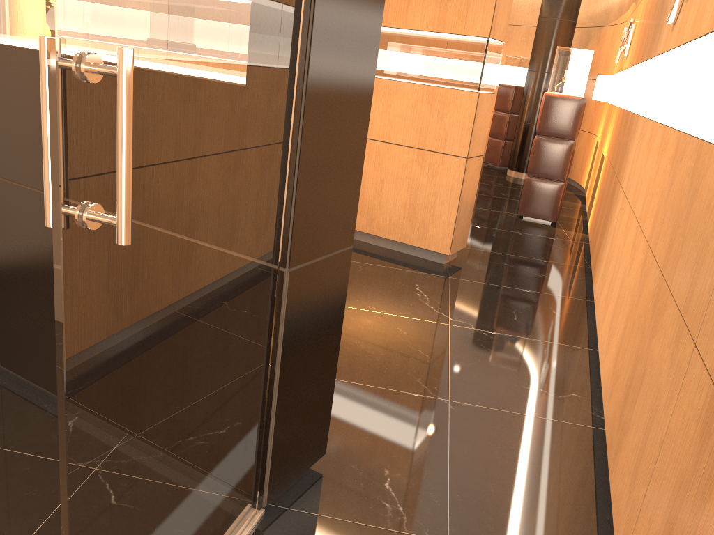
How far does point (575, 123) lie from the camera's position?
7.06m

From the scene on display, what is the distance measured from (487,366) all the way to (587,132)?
786 cm

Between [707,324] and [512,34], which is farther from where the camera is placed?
[512,34]

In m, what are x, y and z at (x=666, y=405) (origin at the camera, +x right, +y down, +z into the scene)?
(0.94, 0.42, 1.87)

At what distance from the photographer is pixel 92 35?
38.2 inches

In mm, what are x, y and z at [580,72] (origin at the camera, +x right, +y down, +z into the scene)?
(2507, -2194, 6936)

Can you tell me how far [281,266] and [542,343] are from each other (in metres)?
2.58

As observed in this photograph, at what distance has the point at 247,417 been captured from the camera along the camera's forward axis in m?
1.90

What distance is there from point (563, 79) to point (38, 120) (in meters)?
6.10

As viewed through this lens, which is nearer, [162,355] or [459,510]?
[162,355]

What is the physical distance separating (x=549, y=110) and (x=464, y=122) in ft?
8.66

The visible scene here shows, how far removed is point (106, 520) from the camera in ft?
4.26

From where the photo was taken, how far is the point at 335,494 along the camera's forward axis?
235 cm

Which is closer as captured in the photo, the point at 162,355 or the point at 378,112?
the point at 162,355

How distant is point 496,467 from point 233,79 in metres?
1.98

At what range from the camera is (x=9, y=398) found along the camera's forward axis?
2.67 metres

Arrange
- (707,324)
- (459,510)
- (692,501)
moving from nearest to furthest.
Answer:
1. (692,501)
2. (707,324)
3. (459,510)

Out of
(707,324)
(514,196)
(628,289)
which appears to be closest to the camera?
(707,324)

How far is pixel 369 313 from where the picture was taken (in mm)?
4090

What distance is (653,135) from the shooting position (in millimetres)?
3485

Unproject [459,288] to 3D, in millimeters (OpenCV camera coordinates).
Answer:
(790, 165, 4784)

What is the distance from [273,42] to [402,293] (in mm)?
3125

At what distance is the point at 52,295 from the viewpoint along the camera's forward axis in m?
2.49
